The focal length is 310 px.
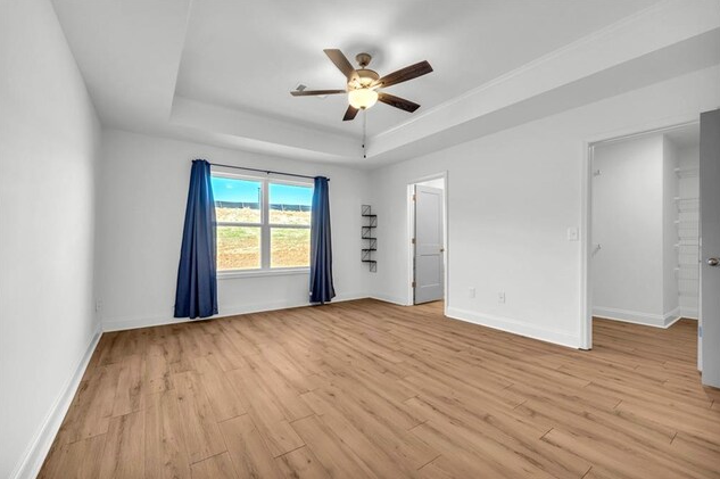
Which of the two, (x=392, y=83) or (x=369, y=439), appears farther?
(x=392, y=83)

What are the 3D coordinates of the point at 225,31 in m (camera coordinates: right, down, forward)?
(-1.02, -1.59, 2.36)

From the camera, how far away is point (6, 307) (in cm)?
123

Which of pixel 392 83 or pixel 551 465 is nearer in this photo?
pixel 551 465

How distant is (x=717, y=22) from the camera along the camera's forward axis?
1.97 m

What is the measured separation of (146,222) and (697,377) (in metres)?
5.65

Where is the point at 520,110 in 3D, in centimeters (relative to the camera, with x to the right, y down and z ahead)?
(162, -130, 315)

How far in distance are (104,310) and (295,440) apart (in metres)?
3.29

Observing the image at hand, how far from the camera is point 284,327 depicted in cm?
388

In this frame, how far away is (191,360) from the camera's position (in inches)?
110

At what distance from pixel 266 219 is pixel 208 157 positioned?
3.80ft

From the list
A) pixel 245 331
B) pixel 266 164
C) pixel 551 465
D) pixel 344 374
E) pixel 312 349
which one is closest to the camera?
pixel 551 465

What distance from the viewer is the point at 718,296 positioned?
2.25 metres

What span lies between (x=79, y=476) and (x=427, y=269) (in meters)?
4.77

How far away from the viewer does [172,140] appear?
4.03m

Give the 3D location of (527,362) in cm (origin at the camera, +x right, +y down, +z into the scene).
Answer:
(147, 108, 273)

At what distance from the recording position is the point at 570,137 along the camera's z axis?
3.14m

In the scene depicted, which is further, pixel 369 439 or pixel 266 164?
pixel 266 164

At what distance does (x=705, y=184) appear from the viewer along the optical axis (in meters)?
2.31

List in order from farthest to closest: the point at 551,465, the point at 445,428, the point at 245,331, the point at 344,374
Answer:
1. the point at 245,331
2. the point at 344,374
3. the point at 445,428
4. the point at 551,465

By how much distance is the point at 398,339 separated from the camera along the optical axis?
3.37 m

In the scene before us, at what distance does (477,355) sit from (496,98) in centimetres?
253

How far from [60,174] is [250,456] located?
6.65ft
